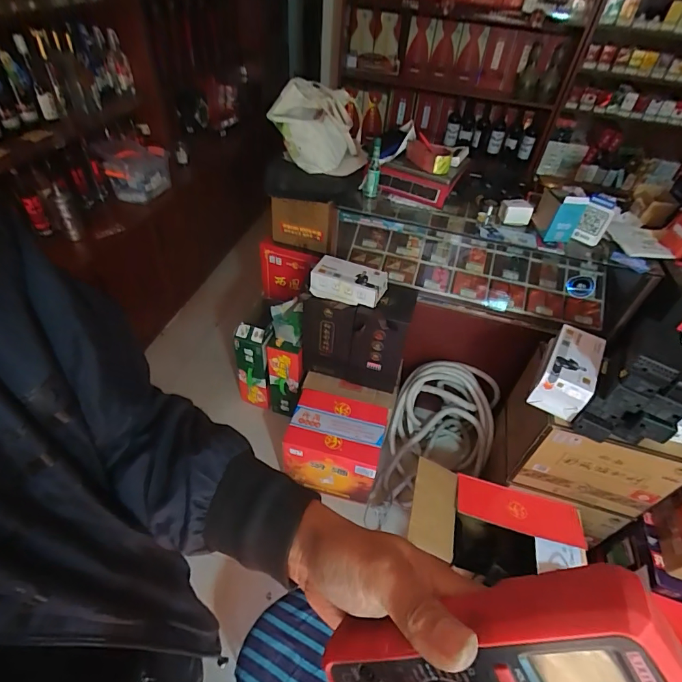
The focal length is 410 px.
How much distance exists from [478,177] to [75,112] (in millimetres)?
1415

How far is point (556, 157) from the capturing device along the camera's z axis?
7.123ft

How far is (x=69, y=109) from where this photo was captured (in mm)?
1354

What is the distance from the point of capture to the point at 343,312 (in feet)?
4.27

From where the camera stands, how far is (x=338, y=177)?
1.30m

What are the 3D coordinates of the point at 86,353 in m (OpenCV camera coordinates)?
(-0.156, 0.007, 0.248)

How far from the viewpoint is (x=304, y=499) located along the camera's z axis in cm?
30.9

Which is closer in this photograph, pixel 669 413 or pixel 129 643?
pixel 129 643

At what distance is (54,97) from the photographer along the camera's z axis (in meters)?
1.31

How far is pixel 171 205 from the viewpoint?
1.77m

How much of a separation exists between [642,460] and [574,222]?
669 millimetres

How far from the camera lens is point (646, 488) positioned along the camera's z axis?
1.11m

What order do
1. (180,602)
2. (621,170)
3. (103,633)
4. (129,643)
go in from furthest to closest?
(621,170)
(180,602)
(129,643)
(103,633)

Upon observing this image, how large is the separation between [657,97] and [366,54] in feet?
4.50

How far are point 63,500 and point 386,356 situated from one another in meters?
1.20

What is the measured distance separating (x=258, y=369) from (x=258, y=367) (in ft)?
0.04

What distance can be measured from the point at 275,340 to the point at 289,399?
282 millimetres

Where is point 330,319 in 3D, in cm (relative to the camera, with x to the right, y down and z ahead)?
(-3.5, -7.0, 134.0)

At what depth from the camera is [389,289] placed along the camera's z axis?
140.3 cm

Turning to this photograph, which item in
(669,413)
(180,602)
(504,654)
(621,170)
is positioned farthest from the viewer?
(621,170)

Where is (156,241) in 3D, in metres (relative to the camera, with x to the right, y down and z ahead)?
(-0.803, -0.432, 1.765)

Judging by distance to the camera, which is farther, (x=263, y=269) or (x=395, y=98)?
(x=395, y=98)
